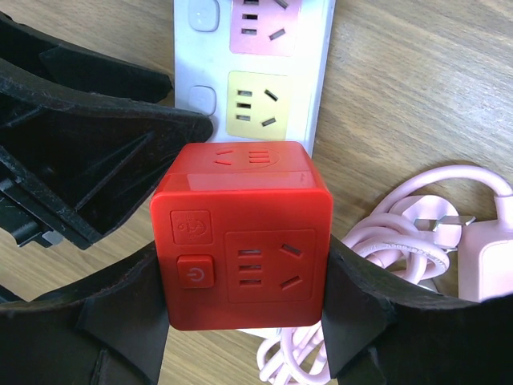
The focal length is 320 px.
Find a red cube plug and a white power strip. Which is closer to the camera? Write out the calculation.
Red cube plug: at (241, 210), depth ~ 10.2 cm
White power strip: at (250, 56), depth ~ 15.7 cm
Comparison: 10.2 < 15.7
Closer: red cube plug
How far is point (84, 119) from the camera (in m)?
0.12
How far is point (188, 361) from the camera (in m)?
0.30
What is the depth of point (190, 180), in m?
0.11
